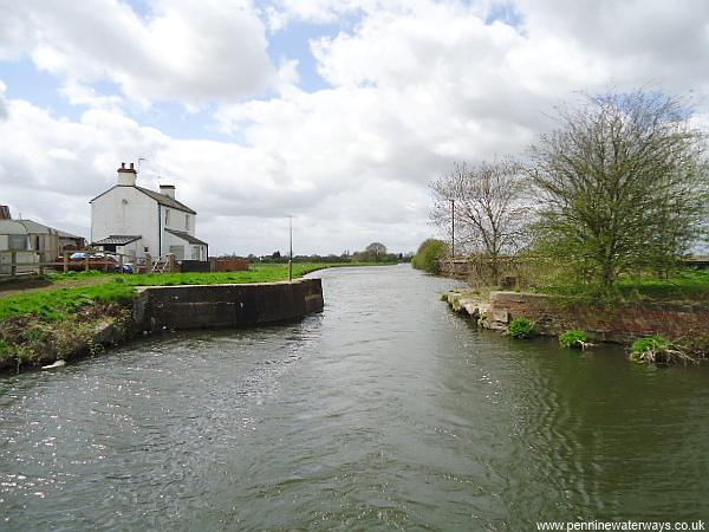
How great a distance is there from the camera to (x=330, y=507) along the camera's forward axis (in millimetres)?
5562

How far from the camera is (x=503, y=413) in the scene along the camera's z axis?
8.78 meters

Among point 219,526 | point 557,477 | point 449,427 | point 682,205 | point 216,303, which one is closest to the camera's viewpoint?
point 219,526

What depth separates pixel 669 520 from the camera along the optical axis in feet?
17.5

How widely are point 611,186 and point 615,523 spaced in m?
11.9

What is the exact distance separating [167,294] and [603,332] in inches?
538

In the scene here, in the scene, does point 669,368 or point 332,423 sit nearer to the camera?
point 332,423

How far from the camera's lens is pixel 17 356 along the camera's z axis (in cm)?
1098

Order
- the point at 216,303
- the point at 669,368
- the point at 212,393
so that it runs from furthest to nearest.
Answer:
the point at 216,303 → the point at 669,368 → the point at 212,393

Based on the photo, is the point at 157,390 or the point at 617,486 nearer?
the point at 617,486

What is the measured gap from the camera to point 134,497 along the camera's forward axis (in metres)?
5.79

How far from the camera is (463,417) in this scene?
8.50 metres

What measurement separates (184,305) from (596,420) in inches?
524

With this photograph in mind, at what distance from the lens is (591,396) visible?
31.8 ft

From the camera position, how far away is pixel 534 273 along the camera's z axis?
699 inches

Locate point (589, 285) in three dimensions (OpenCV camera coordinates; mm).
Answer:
(6906, 574, 15234)

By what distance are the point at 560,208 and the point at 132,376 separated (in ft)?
42.1

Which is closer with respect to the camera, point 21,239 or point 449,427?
point 449,427

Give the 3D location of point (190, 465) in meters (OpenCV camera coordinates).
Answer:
(-2.09, 2.54, 6.60)

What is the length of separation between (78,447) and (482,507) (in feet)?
17.7

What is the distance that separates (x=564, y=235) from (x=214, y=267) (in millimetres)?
25363

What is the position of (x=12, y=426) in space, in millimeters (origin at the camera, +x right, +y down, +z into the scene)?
(-5127, 2399, 7754)

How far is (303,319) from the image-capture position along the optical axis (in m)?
20.5
